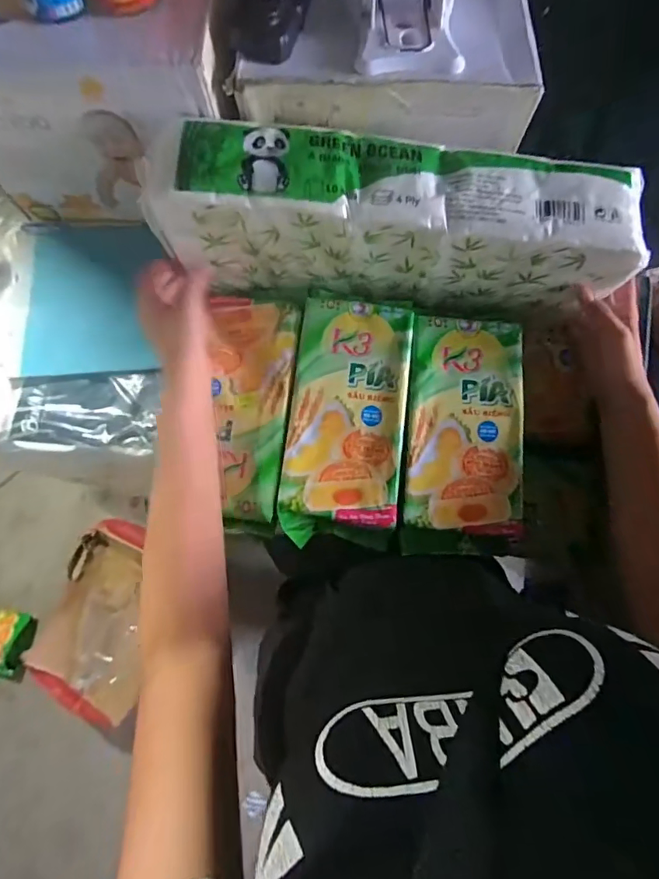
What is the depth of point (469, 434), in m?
0.429
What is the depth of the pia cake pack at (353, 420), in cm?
44.6
